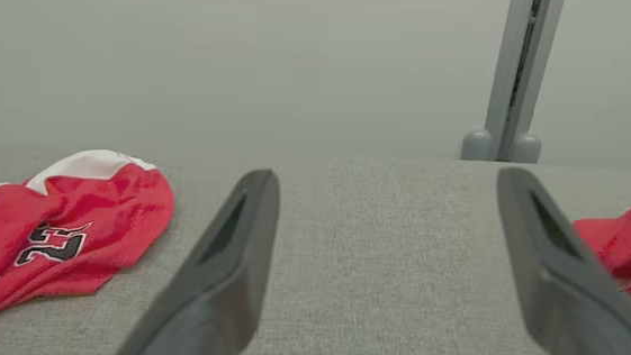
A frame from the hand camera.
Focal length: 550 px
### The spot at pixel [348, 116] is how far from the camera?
That's 0.739 meters.

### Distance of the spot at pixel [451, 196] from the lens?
I'd estimate 0.363 meters.

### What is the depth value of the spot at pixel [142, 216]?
The depth is 0.311 meters.

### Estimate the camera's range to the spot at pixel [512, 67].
Maybe 0.691 meters.

